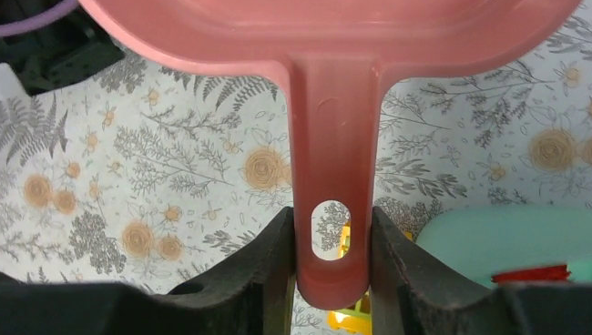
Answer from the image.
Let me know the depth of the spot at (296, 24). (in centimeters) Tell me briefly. The distance between the lens and the spot at (296, 24) is 12.2 cm.
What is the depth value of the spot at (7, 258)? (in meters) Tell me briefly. Along the camera's viewing axis, the spot at (7, 258) is 0.519 m out.
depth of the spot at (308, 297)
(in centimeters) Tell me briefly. Measured from the camera, the spot at (308, 297) is 13.1 cm away.
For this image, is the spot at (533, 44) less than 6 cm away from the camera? No
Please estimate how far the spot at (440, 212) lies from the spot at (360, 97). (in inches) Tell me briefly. The estimated distance from the spot at (360, 97) to the spot at (440, 212) is 11.6 in.
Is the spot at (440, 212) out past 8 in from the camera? Yes
